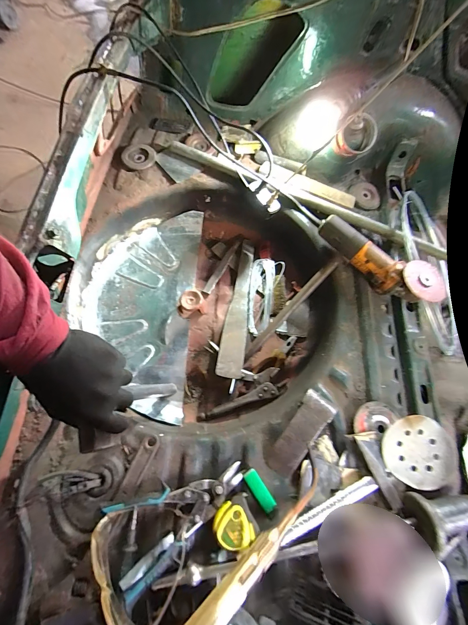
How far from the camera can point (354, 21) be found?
62.1 centimetres

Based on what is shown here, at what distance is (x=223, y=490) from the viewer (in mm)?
491

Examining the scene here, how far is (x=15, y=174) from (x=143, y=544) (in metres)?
2.22

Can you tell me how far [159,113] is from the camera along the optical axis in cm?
85.5

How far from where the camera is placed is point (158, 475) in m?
0.51

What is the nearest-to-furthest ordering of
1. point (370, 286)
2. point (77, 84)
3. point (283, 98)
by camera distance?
point (77, 84)
point (370, 286)
point (283, 98)

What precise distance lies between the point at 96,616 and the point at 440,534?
20.76 inches

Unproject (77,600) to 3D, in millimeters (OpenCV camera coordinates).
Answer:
(-233, 427, 435)

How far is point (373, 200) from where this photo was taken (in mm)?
789

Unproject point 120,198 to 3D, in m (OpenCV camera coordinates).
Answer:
(-0.289, -0.290, 0.746)

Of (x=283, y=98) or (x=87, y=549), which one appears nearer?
(x=87, y=549)

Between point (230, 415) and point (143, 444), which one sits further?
point (230, 415)

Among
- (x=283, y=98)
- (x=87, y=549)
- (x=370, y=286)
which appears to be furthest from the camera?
(x=283, y=98)

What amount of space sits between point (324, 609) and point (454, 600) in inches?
8.81

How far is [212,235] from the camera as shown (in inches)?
35.68

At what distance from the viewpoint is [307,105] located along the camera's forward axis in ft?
2.29

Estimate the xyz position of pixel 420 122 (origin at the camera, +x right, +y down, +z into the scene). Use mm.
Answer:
(455, -464, 715)

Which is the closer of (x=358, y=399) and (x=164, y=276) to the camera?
(x=358, y=399)

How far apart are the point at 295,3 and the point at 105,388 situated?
81.5cm

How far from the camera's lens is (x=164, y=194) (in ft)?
2.53

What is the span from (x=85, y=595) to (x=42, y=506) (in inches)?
5.87

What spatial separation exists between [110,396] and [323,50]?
852 mm

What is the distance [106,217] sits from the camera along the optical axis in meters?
0.72
